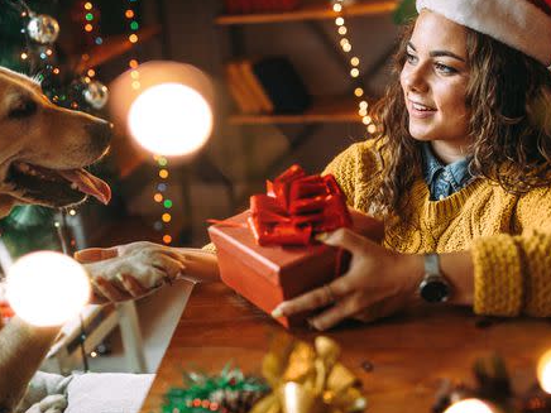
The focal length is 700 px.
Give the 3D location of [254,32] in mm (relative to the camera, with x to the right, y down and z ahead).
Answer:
(-117, -971, 3950)

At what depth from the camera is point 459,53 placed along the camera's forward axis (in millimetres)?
1341

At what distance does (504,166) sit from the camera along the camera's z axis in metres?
1.34

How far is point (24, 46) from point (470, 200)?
4.58 feet

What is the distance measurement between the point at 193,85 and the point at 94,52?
32.0 inches

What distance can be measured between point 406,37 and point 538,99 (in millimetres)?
326

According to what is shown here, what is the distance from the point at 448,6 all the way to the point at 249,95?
2.44 metres

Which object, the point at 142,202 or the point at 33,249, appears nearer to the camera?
the point at 33,249

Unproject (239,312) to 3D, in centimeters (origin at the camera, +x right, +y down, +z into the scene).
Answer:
(-6, 17, 110)

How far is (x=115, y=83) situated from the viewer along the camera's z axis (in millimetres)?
3841

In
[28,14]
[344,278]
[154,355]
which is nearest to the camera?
[344,278]

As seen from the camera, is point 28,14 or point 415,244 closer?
point 415,244

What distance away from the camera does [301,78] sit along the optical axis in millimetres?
3986

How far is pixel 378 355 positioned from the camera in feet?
3.17

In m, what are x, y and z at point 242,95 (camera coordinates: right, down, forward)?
(-0.18, -0.58, 3.72)

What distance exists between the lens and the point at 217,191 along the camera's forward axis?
4.07 meters

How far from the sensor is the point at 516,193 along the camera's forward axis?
4.23 ft

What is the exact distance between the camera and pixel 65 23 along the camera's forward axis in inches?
135

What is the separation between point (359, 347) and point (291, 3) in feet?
9.40

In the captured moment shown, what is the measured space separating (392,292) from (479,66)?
523 mm

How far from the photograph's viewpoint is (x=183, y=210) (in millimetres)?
3924

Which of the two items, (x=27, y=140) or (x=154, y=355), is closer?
(x=27, y=140)

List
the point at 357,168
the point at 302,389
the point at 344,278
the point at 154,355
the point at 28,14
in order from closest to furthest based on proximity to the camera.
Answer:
the point at 302,389 < the point at 344,278 < the point at 357,168 < the point at 28,14 < the point at 154,355
